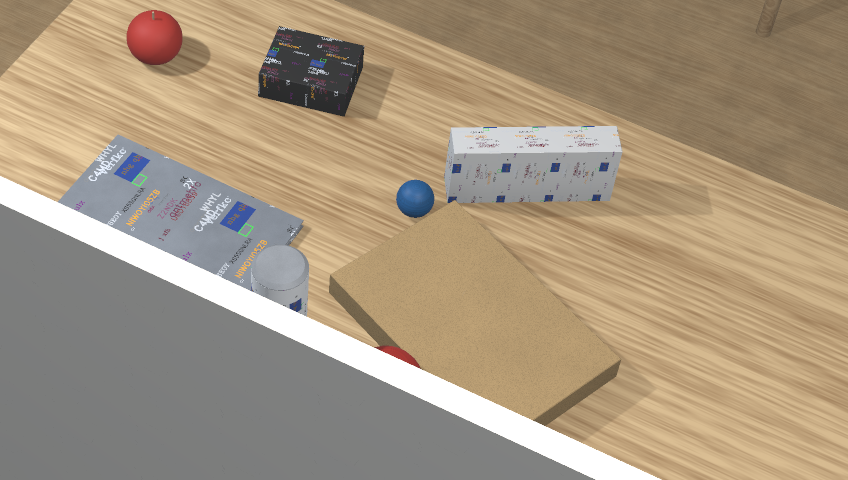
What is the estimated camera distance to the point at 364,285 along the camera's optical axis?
169.2 cm

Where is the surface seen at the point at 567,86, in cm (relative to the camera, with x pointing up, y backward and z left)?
(27.2, -303.1, -25.4)

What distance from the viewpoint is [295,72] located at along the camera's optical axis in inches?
73.16

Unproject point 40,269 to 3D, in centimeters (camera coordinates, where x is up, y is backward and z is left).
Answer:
(-2.0, -118.9, 26.6)

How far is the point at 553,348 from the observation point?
1.663 meters

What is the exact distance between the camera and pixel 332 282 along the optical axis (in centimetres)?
170.2

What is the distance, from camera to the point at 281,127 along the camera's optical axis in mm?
1856

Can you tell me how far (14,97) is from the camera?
185.2 centimetres

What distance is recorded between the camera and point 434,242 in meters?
1.733

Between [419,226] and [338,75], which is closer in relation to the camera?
[419,226]

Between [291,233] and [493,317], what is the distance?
231 mm

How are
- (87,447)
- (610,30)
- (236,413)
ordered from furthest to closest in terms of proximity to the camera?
(610,30) → (87,447) → (236,413)

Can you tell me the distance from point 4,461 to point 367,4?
70.88 inches

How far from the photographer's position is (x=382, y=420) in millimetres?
1120

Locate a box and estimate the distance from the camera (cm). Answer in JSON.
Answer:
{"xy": [532, 164], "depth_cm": 176.9}

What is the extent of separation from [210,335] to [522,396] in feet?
1.776

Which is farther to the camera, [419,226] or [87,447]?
[419,226]

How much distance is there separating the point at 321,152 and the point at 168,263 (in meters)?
0.718
